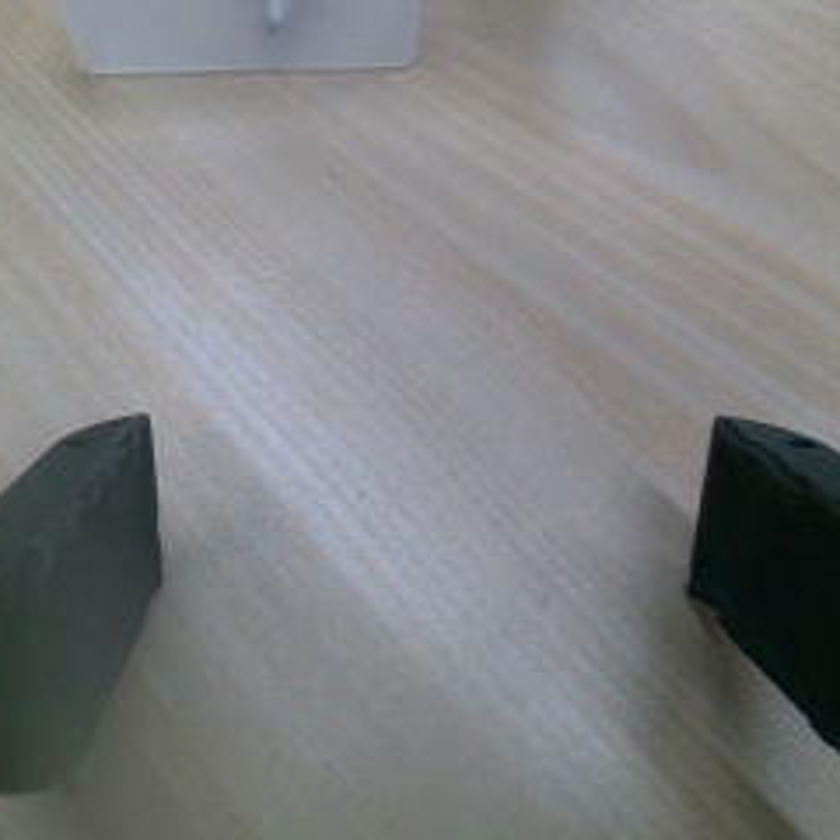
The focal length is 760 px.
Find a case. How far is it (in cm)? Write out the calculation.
Pixel: (243, 36)
Opposite edges: (71, 36), (418, 36)
Size in pixels = 418 - 71 = 347 px
Actual size ≈ 6.9 cm
Depth = focal length · actual size / size in pixels = 760 · 6.9 / 347 = 15.1 cm
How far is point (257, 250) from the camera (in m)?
0.134
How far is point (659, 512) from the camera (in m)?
0.109
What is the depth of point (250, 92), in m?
0.155
